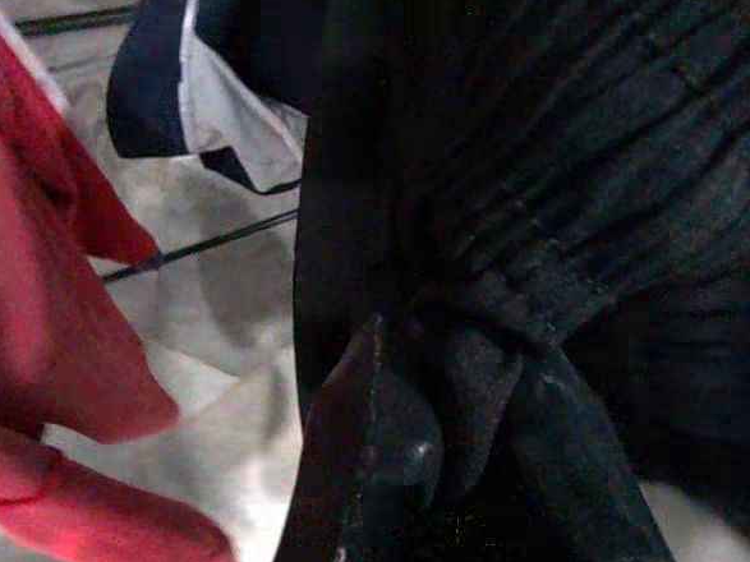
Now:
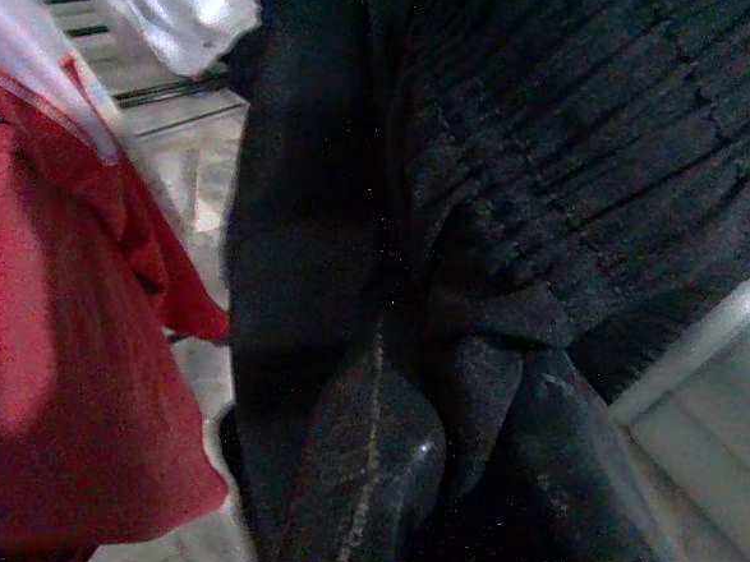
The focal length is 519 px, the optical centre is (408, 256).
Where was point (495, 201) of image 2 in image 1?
moved
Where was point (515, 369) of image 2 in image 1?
on the gripper
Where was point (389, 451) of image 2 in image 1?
on the gripper
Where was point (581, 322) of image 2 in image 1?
on the gripper
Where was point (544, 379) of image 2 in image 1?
on the gripper
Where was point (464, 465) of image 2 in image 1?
on the gripper
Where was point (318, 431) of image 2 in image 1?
on the gripper
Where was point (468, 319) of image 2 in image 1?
moved
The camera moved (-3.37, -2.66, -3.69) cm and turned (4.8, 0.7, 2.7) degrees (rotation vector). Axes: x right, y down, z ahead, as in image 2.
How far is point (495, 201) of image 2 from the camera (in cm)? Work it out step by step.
In image 1: it moved, so can't triangulate
Depth by eye ≈ 6.3 cm
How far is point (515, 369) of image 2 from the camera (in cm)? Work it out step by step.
In image 1: it moves with the camera, so can't triangulate
Depth by eye ≈ 6.1 cm
